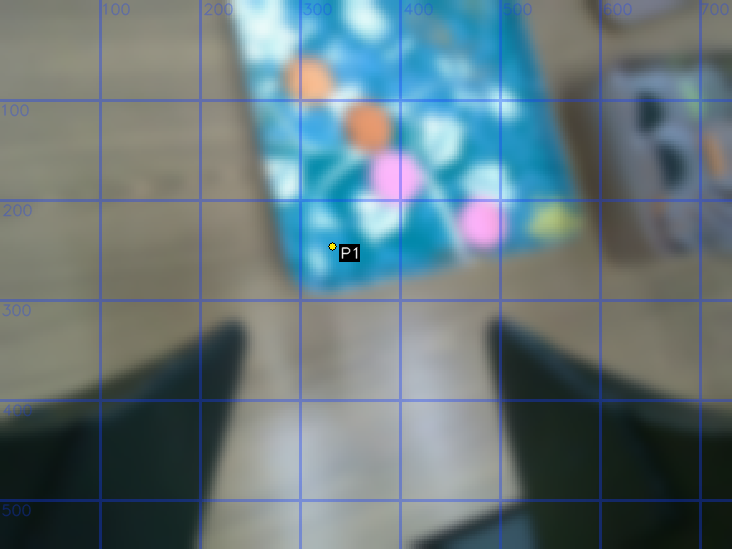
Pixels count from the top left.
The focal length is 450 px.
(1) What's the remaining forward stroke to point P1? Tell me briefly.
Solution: Roughly 15.3 cm ahead of the tips.
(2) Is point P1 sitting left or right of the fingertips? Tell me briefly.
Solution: I'd say left.
